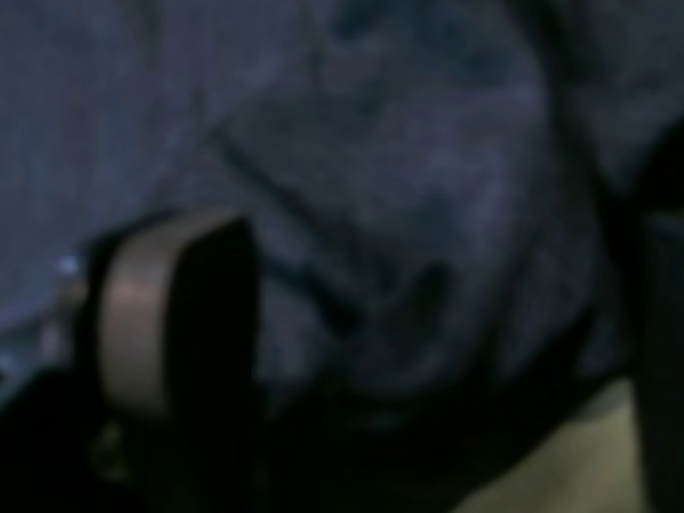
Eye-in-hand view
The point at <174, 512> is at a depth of 9.1 cm.
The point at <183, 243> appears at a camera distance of 8.7 cm.
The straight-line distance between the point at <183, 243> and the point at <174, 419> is 1.9 cm.
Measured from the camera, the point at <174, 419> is 8.4 cm away.
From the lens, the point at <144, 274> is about 8.4 cm away.
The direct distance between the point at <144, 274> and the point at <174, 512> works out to 2.8 cm.
